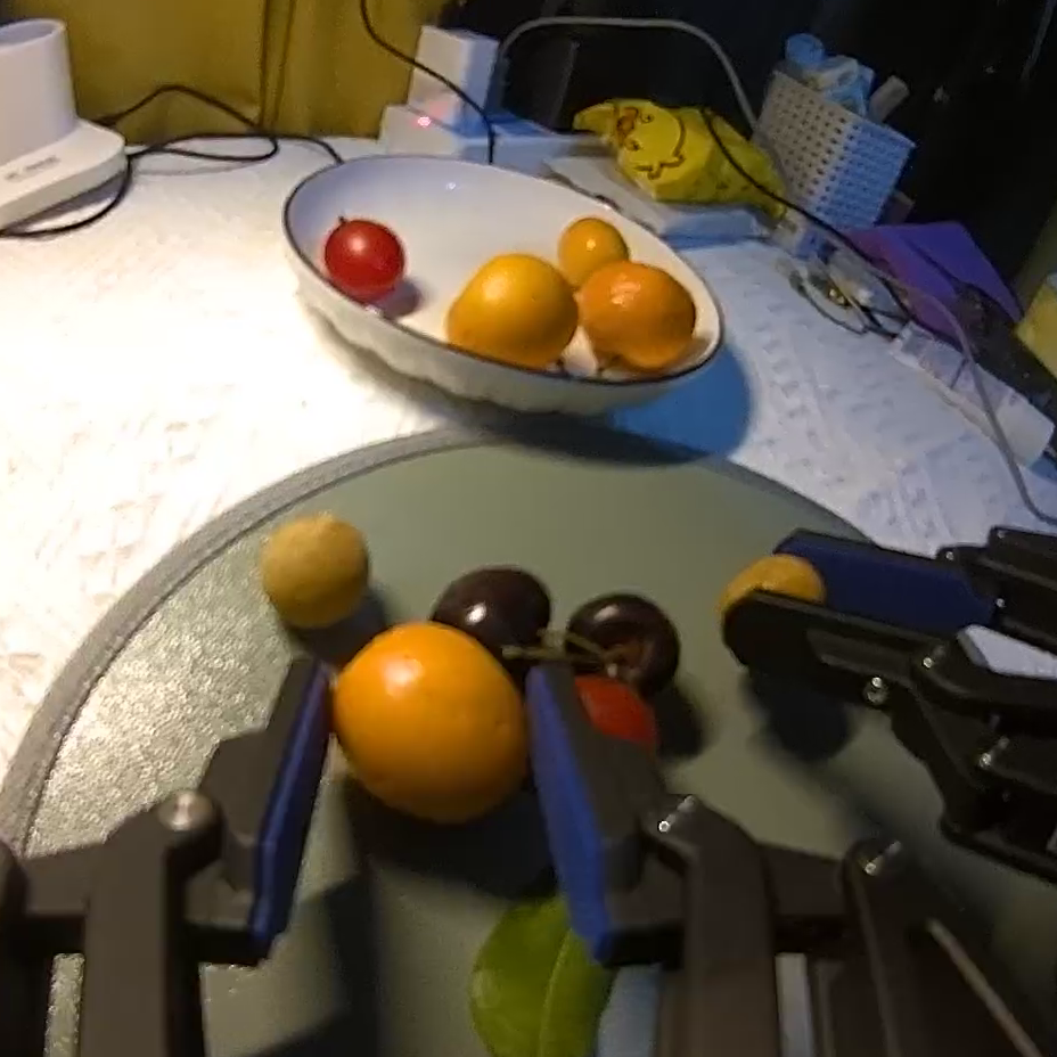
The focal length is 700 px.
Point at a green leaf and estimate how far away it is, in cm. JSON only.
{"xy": [537, 1000], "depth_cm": 10.5}
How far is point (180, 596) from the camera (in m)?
0.154
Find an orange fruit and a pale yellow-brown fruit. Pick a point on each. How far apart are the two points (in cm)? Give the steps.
Orange fruit: at (429, 720), depth ≈ 11.0 cm
Pale yellow-brown fruit: at (316, 571), depth ≈ 14.3 cm
Difference in the image plane ≈ 3.2 cm
Depth difference = 14.3 - 11.0 = 3.3 cm
Total distance = √(difference in the image plane² + depth difference²) = √(3.2² + 3.3²) = 4.6 cm
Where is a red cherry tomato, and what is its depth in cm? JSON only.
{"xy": [620, 707], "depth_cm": 12.5}
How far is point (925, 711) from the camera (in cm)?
9.6
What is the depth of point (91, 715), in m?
0.130
